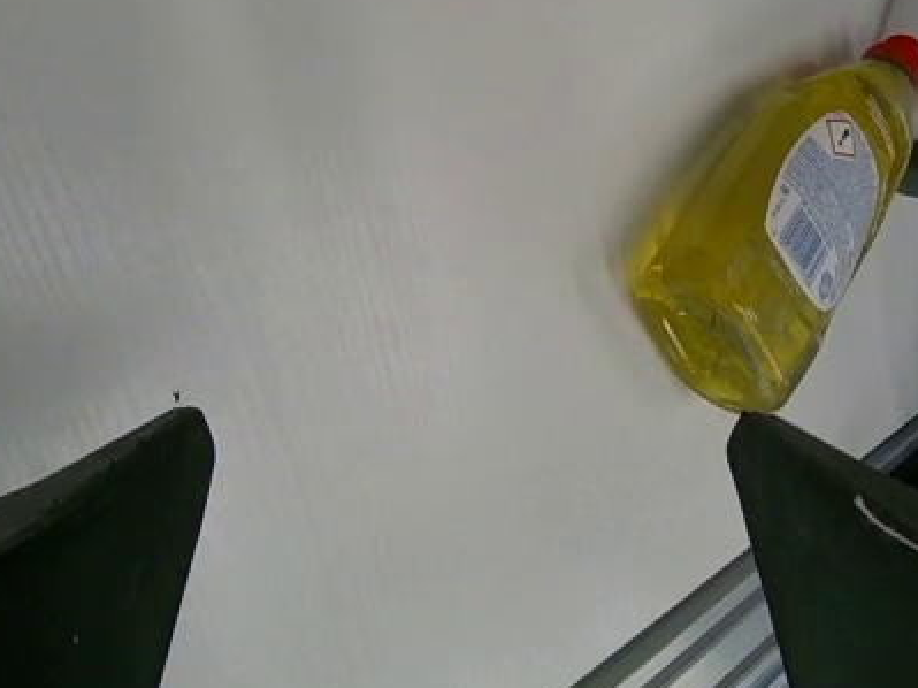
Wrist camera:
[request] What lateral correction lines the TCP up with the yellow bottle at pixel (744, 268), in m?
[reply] right: 0.098 m
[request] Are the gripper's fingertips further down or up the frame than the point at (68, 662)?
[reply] up
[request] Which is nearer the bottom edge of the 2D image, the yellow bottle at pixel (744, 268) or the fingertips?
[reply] the fingertips
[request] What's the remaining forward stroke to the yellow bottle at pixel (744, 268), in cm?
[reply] 15.5 cm
